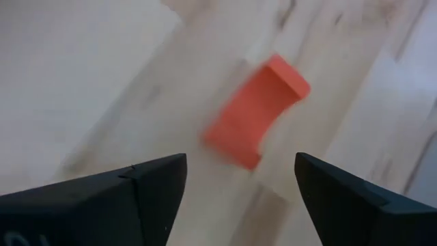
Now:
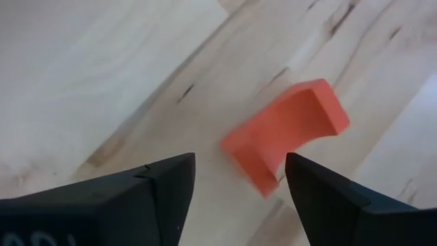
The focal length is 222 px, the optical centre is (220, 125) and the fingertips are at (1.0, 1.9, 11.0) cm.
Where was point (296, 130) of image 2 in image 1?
[268, 106]
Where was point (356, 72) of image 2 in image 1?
[311, 54]
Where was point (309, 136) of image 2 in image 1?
[279, 108]
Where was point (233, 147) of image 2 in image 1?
[213, 134]
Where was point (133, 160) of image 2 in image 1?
[112, 162]
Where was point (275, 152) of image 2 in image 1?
[253, 130]
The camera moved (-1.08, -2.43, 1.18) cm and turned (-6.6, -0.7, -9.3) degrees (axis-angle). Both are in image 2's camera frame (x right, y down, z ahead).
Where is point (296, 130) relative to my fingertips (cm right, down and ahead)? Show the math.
In image 1: (268, 106)
Lens distortion: small
Without the rotation = (268, 106) rotated by (6.6, 0.7, 9.3) degrees = (276, 88)
Disparity in y = 88 - 130 = -42 px
Pixels from centre = 88 - 125 = -37 px
Depth = (focal length * move down - pixels from centre * move ahead) / disparity = (222 * (-2.43) - (-37) * 1.18) / (-42) = (-539.46 - (-43.66)) / (-42) = -495.8 / (-42) = 11.8 cm
Right of the camera = (x - centre x) * depth / focal length = (296 - 220) * 11.8 / 222 = 4.0 cm
Down from the camera = (y - centre y) * depth / focal length = (130 - 125) * 11.8 / 222 = 0.3 cm
Offset = (right, down, depth) - fingertips = (4.0, 0.3, 11.8) - (1.0, 1.9, 11.0) = (3.0, -1.6, 0.8) cm
Is that point where the fingertips would close? maybe
